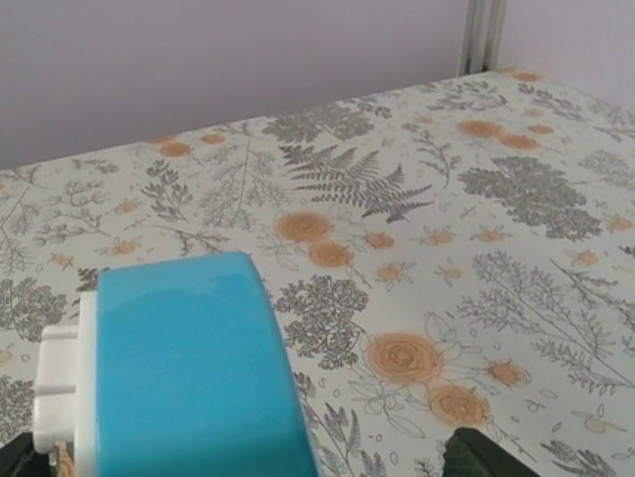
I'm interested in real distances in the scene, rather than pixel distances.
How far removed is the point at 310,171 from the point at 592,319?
250mm

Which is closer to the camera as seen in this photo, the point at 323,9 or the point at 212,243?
the point at 212,243

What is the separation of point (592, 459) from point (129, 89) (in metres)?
0.511

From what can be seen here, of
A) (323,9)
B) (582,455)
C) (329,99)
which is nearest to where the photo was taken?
(582,455)

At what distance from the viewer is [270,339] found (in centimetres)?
8.3

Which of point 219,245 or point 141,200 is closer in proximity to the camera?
point 219,245

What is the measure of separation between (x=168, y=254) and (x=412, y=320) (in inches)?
6.85

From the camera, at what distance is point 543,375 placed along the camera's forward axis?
35.4 cm

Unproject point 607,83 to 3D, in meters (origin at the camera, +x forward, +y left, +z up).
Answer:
(0.671, -0.286, 0.154)

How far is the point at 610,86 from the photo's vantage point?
669mm

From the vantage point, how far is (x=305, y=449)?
74 mm

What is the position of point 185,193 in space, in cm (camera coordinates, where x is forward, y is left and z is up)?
(51.0, 10.9, 3.7)

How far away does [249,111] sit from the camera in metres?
0.698

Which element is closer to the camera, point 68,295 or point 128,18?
point 68,295

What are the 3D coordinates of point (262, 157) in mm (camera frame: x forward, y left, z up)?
(566, 51, 72)

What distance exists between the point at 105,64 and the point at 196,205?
0.677 feet

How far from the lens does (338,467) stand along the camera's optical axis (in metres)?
0.299

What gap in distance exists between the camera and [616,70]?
0.658 meters

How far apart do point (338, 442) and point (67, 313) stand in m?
0.190

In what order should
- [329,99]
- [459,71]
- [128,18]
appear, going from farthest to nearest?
1. [459,71]
2. [329,99]
3. [128,18]

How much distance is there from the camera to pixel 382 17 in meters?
0.719

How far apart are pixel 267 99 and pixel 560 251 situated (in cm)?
36.8

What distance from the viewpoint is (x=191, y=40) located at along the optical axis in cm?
62.7
